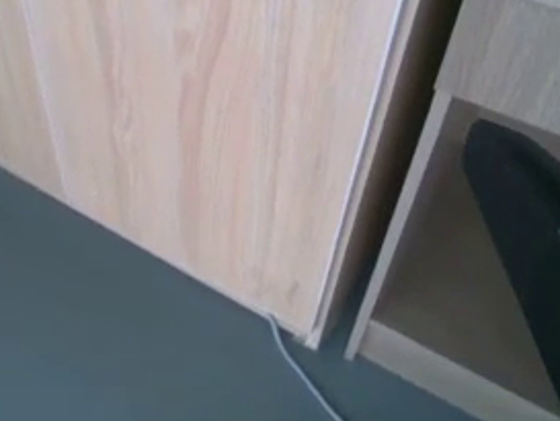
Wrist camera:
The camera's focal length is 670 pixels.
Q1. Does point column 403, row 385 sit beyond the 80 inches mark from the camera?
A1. No.

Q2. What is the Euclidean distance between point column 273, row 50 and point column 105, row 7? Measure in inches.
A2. 8 inches.

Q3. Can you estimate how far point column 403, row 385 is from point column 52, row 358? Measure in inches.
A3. 20 inches.

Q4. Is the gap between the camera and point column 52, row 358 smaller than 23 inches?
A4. No.

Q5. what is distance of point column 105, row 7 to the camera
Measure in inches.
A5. 27 inches.

